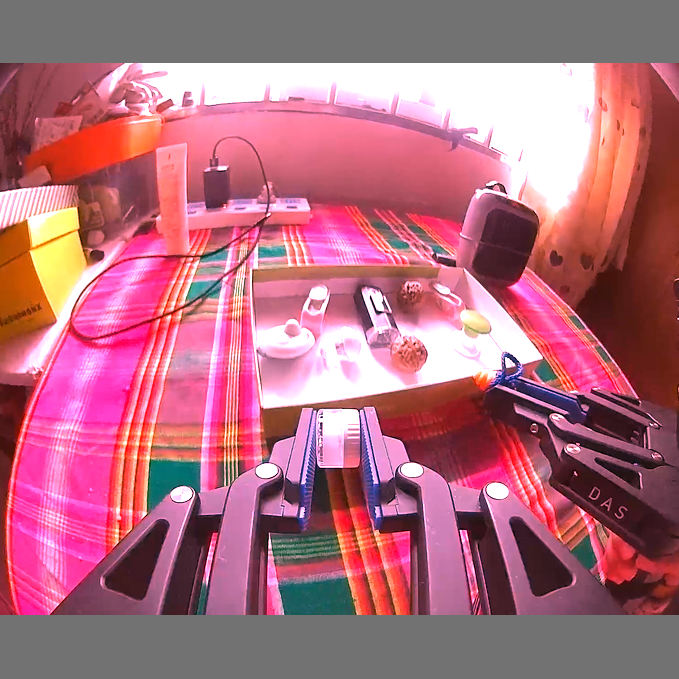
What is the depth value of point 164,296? 9.7 in
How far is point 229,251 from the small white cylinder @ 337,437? 12.1 in
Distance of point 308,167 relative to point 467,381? 21.2 in
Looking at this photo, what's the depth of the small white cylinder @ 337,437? 4.1 in
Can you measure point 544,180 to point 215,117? 32.7 in
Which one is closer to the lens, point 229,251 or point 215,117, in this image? Point 229,251
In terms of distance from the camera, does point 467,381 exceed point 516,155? No
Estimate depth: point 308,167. 20.3 in
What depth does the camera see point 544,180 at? 20.9 in
